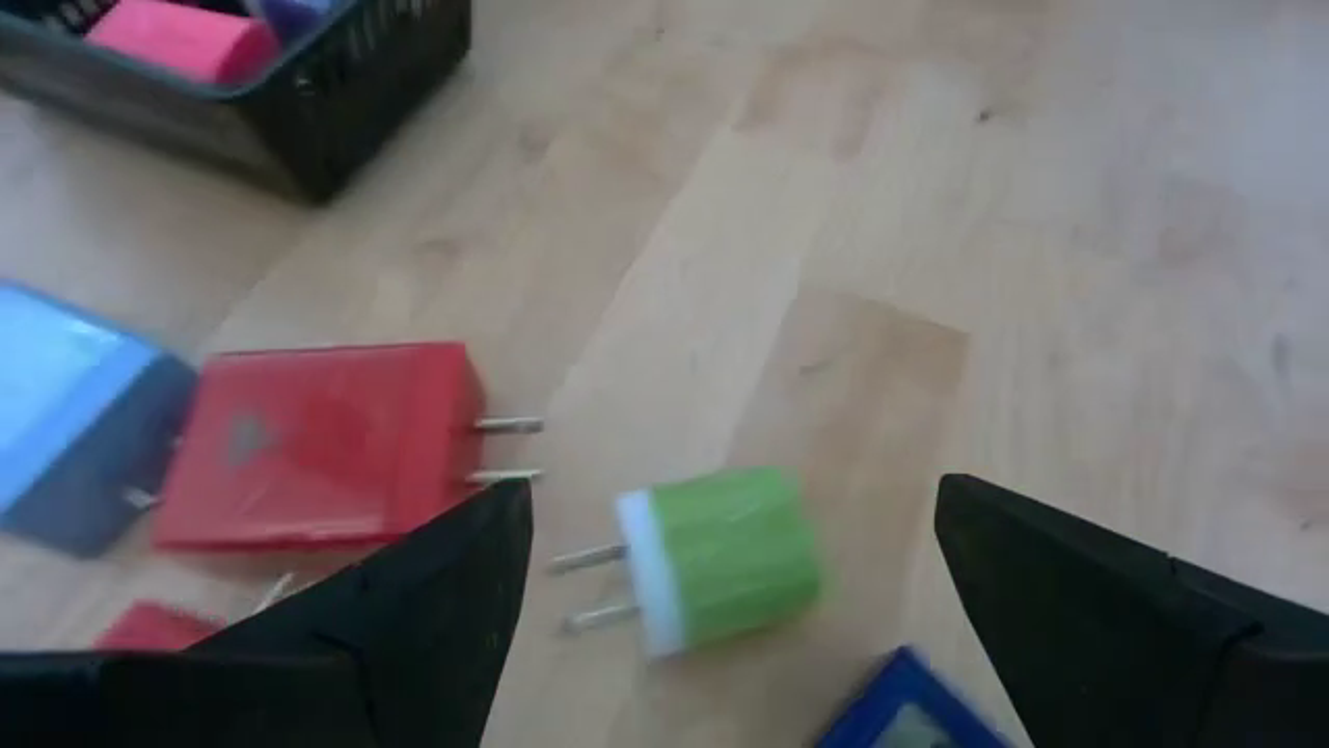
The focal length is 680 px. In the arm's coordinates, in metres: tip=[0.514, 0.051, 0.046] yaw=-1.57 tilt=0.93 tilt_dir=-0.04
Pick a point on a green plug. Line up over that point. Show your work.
Green plug: pixel (717, 559)
Where the gripper would land: (715, 554)
Gap right in the picture ≈ 0.000 m
Gap up in the picture ≈ -0.001 m
Picture right, in the arm's axes = (cos(yaw), sin(yaw)) = (cos(-1.57), sin(-1.57)) = (0.001, -1.000)
Picture up, in the arm's axes = (-sin(yaw), cos(yaw)) = (1.000, 0.001)
Move = gap right × picture right + gap up × picture up = 0.000 × (0.001, -1.000) + (-0.001) × (1.000, 0.001) = (-0.001, 0.000) m
New position = tip + move = (0.514, 0.051) + (-0.001, 0.000) = (0.513, 0.051) m
Distance to move = √((-0.001)² + 0.000²) = 0.001 m
Lined up before the move (within 0.02 m)? 0.001 < 0.02, so yes
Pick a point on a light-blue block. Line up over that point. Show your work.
Light-blue block: pixel (67, 424)
Where the gripper would land: (715, 554)
Gap right in the picture ≈ -0.134 m
Gap up in the picture ≈ 0.024 m
Picture right, in the arm's axes = (cos(yaw), sin(yaw)) = (cos(-1.57), sin(-1.57)) = (0.001, -1.000)
Picture up, in the arm's axes = (-sin(yaw), cos(yaw)) = (1.000, 0.001)
Move = gap right × picture right + gap up × picture up = -0.134 × (0.001, -1.000) + 0.024 × (1.000, 0.001) = (0.024, 0.134) m
New position = tip + move = (0.514, 0.051) + (0.024, 0.134) = (0.538, 0.185) m
Distance to move = √(0.024² + 0.134²) = 0.136 m
Lined up before the move (within 0.02 m)? 0.136 ≥ 0.02, so no
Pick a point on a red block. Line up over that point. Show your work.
Red block: pixel (318, 445)
Where the gripper would land: (715, 554)
Gap right in the picture ≈ -0.081 m
Gap up in the picture ≈ 0.020 m
Picture right, in the arm's axes = (cos(yaw), sin(yaw)) = (cos(-1.57), sin(-1.57)) = (0.001, -1.000)
Picture up, in the arm's axes = (-sin(yaw), cos(yaw)) = (1.000, 0.001)
Move = gap right × picture right + gap up × picture up = -0.081 × (0.001, -1.000) + 0.020 × (1.000, 0.001) = (0.020, 0.081) m
New position = tip + move = (0.514, 0.051) + (0.020, 0.081) = (0.534, 0.132) m
Distance to move = √(0.020² + 0.081²) = 0.083 m
Lined up before the move (within 0.02 m)? 0.083 ≥ 0.02, so no
